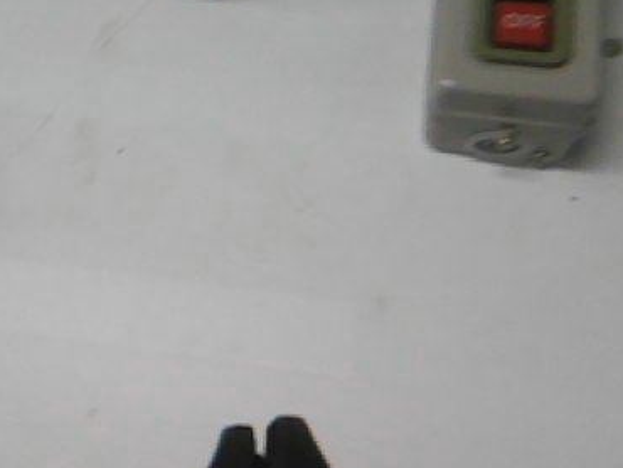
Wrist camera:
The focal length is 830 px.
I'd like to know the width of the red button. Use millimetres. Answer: 20 mm.
